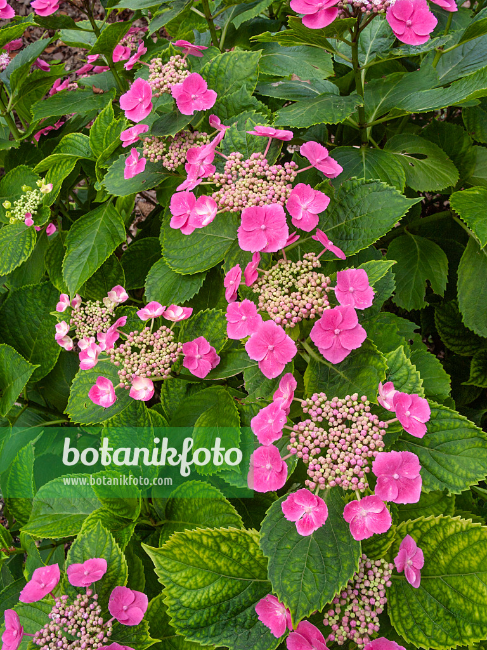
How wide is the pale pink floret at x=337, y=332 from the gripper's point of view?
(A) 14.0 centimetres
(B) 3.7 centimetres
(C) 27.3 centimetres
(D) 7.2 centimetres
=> B
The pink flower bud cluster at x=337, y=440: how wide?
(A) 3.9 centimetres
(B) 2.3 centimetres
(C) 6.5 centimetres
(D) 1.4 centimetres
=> C
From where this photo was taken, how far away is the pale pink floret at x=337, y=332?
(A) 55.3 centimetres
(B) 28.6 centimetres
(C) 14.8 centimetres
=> A
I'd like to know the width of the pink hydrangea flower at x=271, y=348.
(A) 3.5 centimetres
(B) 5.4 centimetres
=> A
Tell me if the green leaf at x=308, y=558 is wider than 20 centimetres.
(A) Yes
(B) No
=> B
